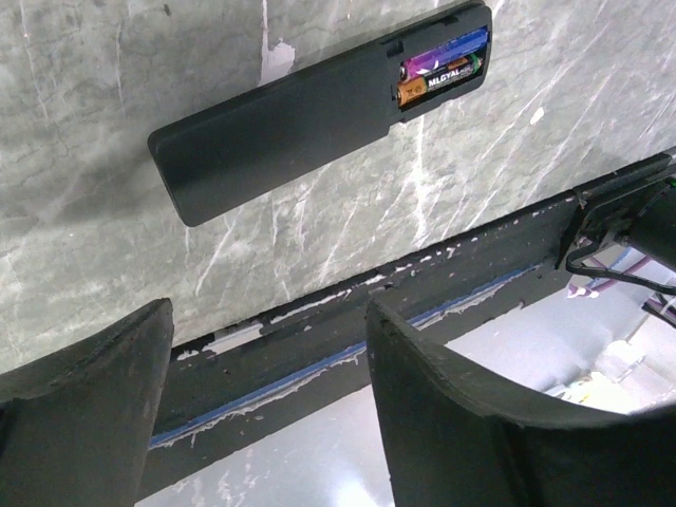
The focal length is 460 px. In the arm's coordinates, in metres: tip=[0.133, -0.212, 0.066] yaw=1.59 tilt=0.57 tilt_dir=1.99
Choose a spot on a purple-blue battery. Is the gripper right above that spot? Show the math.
Purple-blue battery: at (423, 63)
Where the gripper would land: (199, 220)
Offset right in the image: about 0.093 m
Offset up in the image: about 0.054 m
Image right, in the arm's axes = (cos(yaw), sin(yaw)) = (cos(1.59), sin(1.59)) = (-0.019, 1.000)
Image up, in the arm's axes = (-sin(yaw), cos(yaw)) = (-1.000, -0.019)
Move = offset right * image right + offset up * image up = 0.093 * (-0.019, 1.000) + 0.054 * (-1.000, -0.019) = (-0.056, 0.092) m
New position = tip + move = (0.133, -0.212) + (-0.056, 0.092) = (0.077, -0.120) m
Distance to move = sqrt((-0.056)^2 + 0.092^2) = 0.108 m
Lined up (within 0.02 m)? 0.108 >= 0.02, so no
